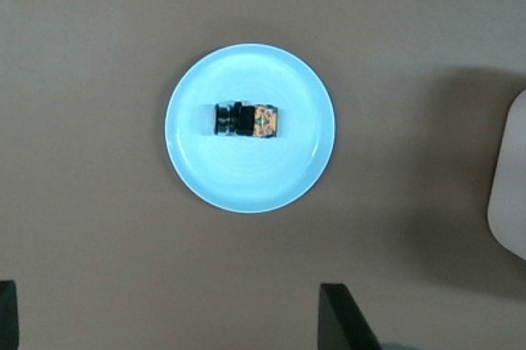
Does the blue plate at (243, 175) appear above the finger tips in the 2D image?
yes
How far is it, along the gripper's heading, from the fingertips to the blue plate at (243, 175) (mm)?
around 412mm
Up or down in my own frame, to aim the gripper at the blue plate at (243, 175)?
down
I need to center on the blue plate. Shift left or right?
right
